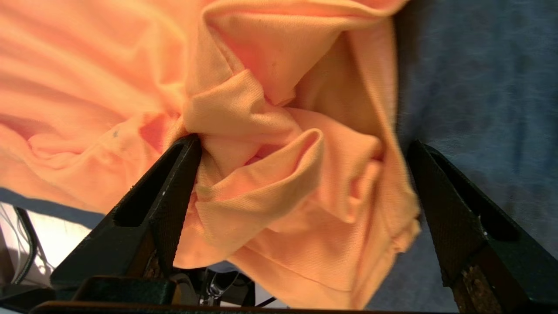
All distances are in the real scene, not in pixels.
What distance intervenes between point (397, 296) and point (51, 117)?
0.208m

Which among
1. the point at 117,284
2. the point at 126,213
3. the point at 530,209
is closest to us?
the point at 117,284

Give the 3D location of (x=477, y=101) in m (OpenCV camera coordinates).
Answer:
(0.075, -0.021, 0.105)

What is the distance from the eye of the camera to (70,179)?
0.456 feet

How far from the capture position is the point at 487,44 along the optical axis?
97mm

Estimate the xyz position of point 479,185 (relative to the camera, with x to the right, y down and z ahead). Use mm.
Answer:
(82, 11, 115)

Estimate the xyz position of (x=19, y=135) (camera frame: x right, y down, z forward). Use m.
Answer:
(-0.143, -0.012, 0.154)

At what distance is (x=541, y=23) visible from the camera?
90 millimetres

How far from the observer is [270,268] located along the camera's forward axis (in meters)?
0.140

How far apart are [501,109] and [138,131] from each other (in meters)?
0.148

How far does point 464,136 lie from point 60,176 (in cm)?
18.7

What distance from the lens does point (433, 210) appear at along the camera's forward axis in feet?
0.327

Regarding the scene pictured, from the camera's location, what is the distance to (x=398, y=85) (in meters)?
0.107

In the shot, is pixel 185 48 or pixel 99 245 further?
pixel 185 48

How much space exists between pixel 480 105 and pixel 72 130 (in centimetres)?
19.0

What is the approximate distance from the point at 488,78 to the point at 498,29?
0.053ft

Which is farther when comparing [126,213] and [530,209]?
[530,209]

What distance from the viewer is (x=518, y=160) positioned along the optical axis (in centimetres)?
10.7

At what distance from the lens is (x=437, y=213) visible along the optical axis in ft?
0.319

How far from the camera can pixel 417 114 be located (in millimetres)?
112

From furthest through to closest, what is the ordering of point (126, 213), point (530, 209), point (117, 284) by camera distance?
point (530, 209), point (126, 213), point (117, 284)

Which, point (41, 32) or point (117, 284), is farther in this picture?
point (41, 32)
